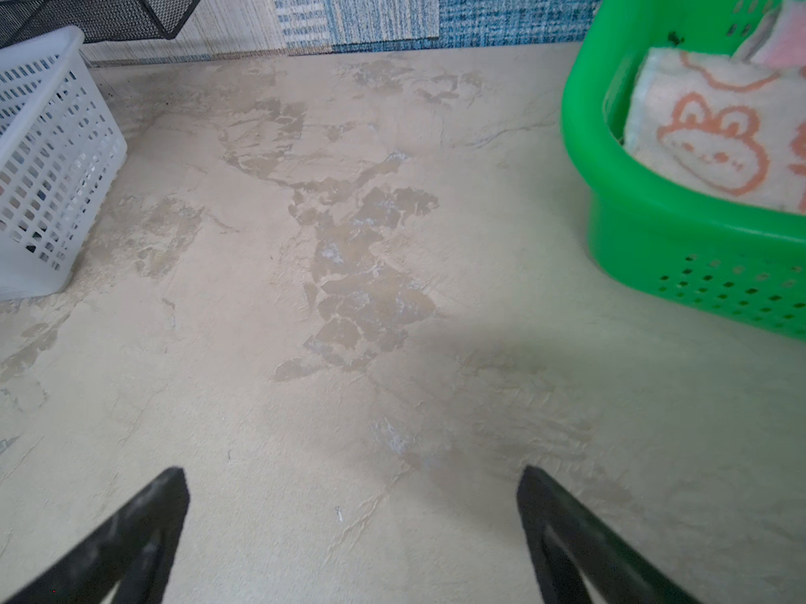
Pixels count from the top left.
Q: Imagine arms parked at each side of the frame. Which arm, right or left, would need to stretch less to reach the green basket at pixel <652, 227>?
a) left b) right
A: b
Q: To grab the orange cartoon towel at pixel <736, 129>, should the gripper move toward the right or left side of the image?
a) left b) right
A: b
